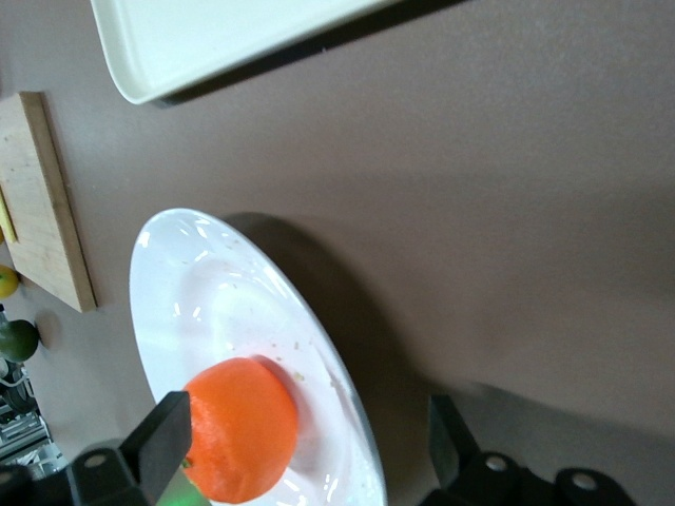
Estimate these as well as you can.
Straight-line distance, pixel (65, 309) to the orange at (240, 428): 48.0 cm.
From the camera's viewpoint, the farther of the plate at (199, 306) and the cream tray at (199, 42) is the plate.
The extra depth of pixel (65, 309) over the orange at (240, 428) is 35.4 cm.
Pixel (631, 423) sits 11.9 cm from the camera.
